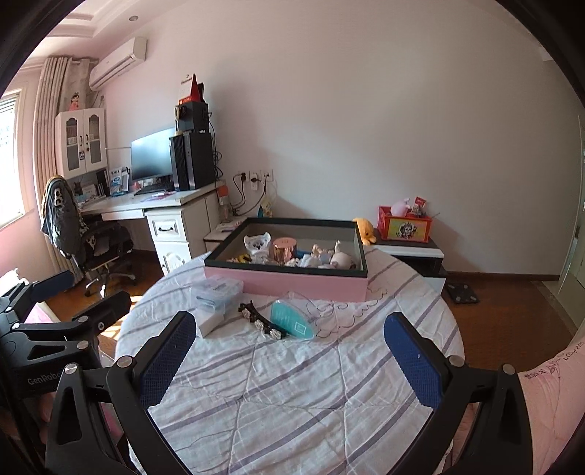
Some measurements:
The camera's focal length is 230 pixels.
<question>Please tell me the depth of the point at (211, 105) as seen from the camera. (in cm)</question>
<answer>132.1 centimetres</answer>
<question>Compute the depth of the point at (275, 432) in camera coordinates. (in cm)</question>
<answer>16.5 centimetres</answer>
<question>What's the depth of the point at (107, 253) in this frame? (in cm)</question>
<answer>135.9 centimetres</answer>
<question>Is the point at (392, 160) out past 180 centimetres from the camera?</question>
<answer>nope</answer>
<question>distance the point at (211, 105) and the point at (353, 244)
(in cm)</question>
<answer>147.9 centimetres</answer>
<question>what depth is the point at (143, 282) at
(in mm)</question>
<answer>1642 millimetres</answer>
